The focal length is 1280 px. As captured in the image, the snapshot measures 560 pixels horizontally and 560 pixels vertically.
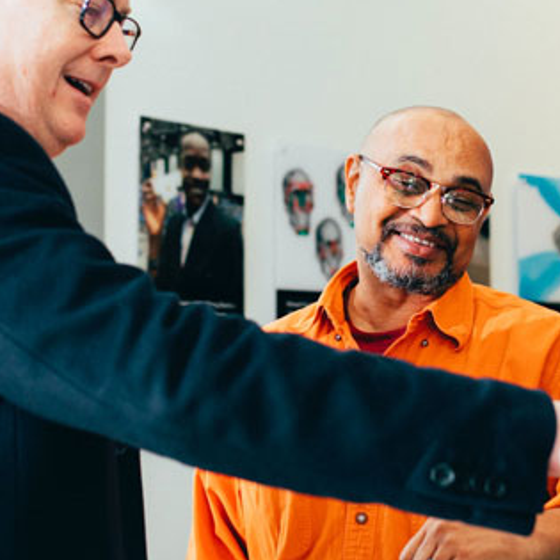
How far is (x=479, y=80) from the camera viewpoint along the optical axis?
4.62 meters

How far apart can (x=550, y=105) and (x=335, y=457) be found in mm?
4057

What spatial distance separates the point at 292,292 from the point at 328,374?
9.72 feet

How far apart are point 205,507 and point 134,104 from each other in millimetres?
1773

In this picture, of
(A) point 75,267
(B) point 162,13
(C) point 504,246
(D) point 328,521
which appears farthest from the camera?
(C) point 504,246

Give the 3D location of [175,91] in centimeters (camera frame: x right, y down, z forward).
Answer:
(-31, -55, 372)

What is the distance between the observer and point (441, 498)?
1.01m

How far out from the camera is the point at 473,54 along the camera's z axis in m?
4.60

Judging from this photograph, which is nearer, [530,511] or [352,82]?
[530,511]

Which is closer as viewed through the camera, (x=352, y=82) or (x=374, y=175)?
(x=374, y=175)

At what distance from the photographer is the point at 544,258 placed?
15.9 ft

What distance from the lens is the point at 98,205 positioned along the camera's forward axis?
136 inches

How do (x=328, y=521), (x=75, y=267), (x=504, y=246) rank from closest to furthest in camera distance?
(x=75, y=267)
(x=328, y=521)
(x=504, y=246)

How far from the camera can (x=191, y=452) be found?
3.26 feet

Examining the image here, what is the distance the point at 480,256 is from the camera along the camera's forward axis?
4640 millimetres

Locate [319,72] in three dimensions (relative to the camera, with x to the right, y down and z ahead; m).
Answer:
(0.12, -0.67, 4.12)

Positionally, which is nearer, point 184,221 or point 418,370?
point 418,370

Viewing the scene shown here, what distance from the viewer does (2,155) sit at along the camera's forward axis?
3.50ft

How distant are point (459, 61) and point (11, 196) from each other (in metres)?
3.69

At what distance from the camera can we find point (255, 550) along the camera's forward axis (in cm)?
206

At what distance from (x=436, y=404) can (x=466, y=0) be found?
3.80 m

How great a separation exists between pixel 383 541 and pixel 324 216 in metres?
2.16

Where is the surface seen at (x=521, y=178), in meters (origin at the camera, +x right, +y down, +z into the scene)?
(0.88, -0.37, 4.74)
